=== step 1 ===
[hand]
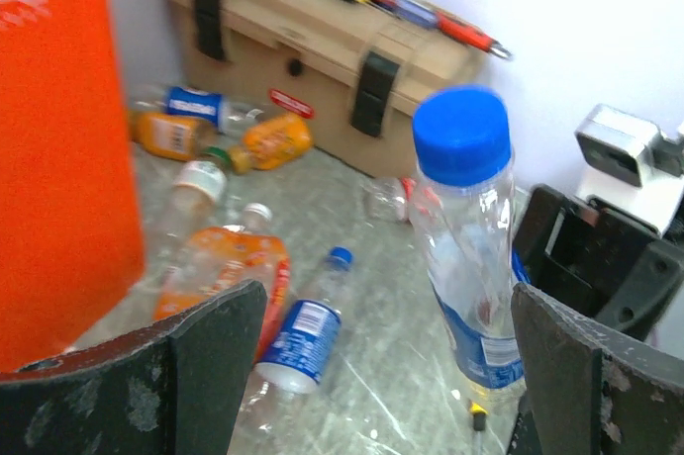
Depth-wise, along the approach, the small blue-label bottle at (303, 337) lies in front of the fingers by 10.8 cm.
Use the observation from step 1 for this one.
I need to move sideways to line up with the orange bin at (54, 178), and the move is 24.3 cm left.
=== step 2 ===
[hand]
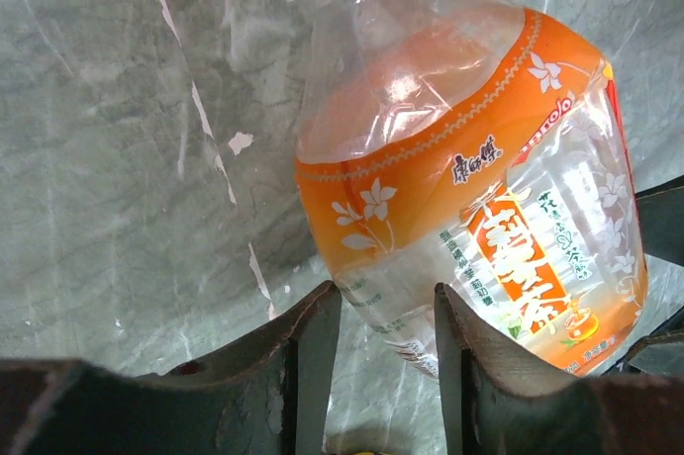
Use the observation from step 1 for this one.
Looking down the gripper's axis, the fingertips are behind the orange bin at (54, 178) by 14.0 cm.
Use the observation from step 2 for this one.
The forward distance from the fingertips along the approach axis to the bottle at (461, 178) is 1.0 cm.
